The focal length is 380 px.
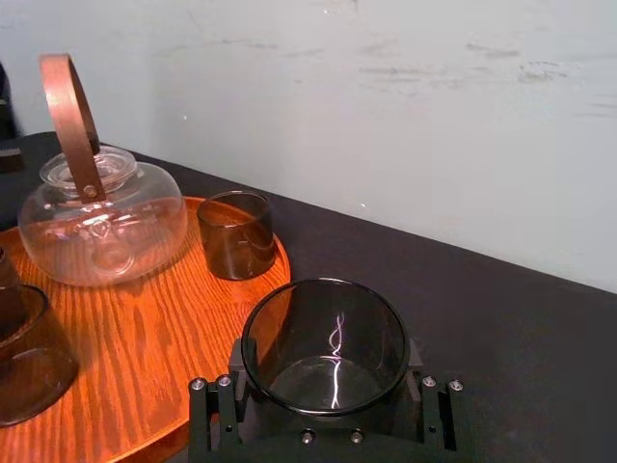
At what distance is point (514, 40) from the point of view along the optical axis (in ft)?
0.960

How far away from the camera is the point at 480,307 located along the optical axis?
31.0cm

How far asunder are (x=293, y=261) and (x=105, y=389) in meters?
0.187

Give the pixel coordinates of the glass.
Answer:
(325, 342)

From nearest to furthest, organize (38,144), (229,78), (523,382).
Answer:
1. (523,382)
2. (229,78)
3. (38,144)

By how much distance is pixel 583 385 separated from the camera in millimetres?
245

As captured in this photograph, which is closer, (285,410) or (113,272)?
(285,410)

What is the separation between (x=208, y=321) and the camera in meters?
0.300

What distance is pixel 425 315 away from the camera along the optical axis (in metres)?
0.304

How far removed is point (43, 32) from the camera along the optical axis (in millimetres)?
665

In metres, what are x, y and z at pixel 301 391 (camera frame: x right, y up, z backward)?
(-0.005, -0.076, -0.187)

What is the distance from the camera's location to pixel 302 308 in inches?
7.50

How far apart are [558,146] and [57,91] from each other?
0.384 metres

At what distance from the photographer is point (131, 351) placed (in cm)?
27.6

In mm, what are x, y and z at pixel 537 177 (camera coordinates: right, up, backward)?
(196, 52, -325)

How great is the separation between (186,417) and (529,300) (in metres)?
0.277

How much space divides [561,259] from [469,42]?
0.208m

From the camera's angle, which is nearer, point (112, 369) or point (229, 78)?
point (112, 369)
